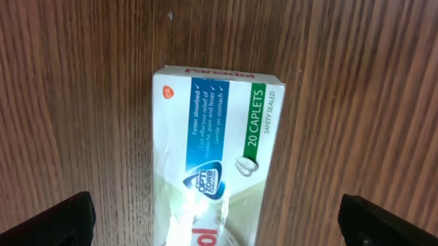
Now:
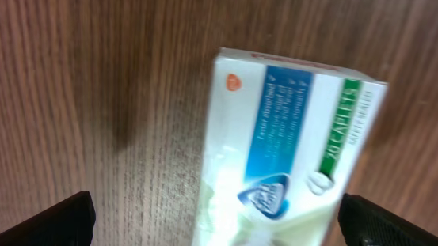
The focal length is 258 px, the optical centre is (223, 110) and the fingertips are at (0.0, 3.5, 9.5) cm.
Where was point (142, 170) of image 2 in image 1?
[112, 172]
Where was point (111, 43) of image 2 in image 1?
[77, 68]
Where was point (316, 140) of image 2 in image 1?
[238, 132]
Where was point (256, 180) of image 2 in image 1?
[195, 168]
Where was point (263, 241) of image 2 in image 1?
[209, 218]
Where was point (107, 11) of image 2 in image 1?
[71, 42]
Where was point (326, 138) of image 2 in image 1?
[246, 130]
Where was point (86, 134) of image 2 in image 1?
[62, 145]
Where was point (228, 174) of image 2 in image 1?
[173, 164]
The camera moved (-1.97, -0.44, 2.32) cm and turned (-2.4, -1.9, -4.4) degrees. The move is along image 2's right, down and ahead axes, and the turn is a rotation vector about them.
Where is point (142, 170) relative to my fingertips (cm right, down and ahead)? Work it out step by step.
Match in image 1: (112, 172)
Lens distortion: small
With the camera's turn undone = (112, 172) rotated by (2.4, 1.9, 4.4) degrees = (119, 152)
Disparity in x = 119 - 142 = -23 px
Pixels from centre = 119 - 223 = -104 px
Depth = (focal length * move right - pixels from centre * move ahead) / disparity = (258 * (-1.97) - (-104) * 2.32) / (-23) = (-508.26 - (-241.28)) / (-23) = -266.98 / (-23) = 11.6 cm
Right of the camera = (x - centre x) * depth / focal length = (142 - 223) * 11.6 / 258 = -3.6 cm
Down from the camera = (y - centre y) * depth / focal length = (170 - 110) * 11.6 / 258 = 2.7 cm
From the fingertips = (right, down, depth) - fingertips = (-3.6, 2.7, 11.6) - (0.0, 3.5, 9.5) = (-3.6, -0.8, 2.1) cm
Is that point where the fingertips would close? no
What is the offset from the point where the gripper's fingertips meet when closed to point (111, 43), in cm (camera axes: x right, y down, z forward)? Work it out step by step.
Match in image 1: (77, 68)
Lens distortion: small
With the camera's turn undone = (77, 68) rotated by (2.4, 1.9, 4.4) degrees = (91, 47)
Disparity in x = 91 - 111 = -20 px
Pixels from centre = 91 - 223 = -132 px
Depth = (focal length * move right - pixels from centre * move ahead) / disparity = (258 * (-1.97) - (-132) * 2.32) / (-20) = (-508.26 - (-306.24)) / (-20) = -202.02 / (-20) = 10.1 cm
Right of the camera = (x - centre x) * depth / focal length = (111 - 223) * 10.1 / 258 = -4.4 cm
Down from the camera = (y - centre y) * depth / focal length = (43 - 110) * 10.1 / 258 = -2.6 cm
From the fingertips = (right, down, depth) - fingertips = (-4.4, -2.6, 10.1) - (0.0, 3.5, 9.5) = (-4.4, -6.1, 0.6) cm
Is that point where the fingertips would close? no
